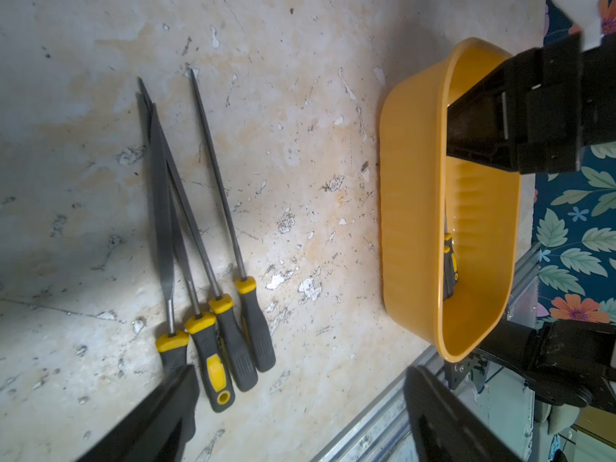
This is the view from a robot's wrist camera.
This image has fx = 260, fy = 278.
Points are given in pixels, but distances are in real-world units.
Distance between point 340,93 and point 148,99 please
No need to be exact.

14 cm

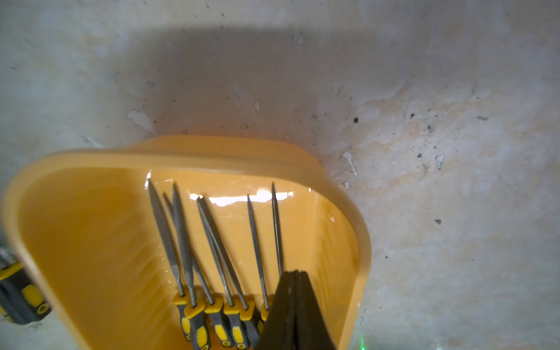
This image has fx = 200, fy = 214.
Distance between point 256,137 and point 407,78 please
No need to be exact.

10 cm

